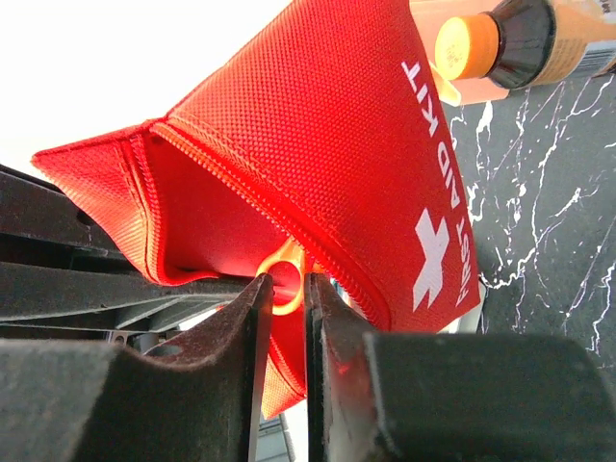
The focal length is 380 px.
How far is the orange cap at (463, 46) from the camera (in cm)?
18.4
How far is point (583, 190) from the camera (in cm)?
23.8
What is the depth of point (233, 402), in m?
0.066
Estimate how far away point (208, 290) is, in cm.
15.9
